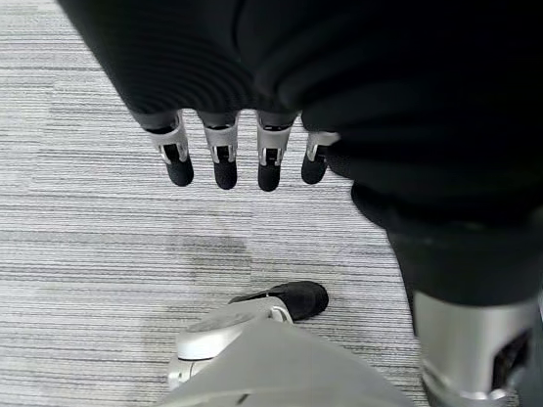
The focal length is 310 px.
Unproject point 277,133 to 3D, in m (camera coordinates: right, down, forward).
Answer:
(0.002, -0.031, 0.136)

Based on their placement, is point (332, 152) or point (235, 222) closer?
point (332, 152)

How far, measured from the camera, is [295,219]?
60.7 centimetres

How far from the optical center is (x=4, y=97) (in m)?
0.697

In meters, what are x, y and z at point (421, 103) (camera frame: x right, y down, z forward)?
(0.022, -0.015, 0.047)

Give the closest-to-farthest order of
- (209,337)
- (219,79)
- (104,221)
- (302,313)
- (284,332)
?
1. (219,79)
2. (284,332)
3. (209,337)
4. (302,313)
5. (104,221)

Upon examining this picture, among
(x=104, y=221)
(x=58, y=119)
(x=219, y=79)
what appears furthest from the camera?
(x=58, y=119)

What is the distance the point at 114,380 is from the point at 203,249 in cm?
26.9

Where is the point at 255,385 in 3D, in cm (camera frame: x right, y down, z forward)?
(-0.6, 7.3, 11.9)

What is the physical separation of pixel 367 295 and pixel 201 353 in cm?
40.1

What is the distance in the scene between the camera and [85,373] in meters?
0.509

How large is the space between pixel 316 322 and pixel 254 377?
0.446 meters

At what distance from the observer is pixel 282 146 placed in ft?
0.505

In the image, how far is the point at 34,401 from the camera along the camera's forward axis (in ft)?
1.612

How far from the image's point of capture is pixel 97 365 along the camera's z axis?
513 mm

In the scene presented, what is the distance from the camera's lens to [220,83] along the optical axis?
0.245 feet

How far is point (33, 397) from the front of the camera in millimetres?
494

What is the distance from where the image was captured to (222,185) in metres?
0.215

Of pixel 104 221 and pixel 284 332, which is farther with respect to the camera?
pixel 104 221

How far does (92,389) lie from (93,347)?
68 mm

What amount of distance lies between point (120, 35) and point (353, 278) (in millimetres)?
569

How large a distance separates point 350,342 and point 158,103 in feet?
1.808

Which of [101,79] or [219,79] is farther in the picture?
[101,79]
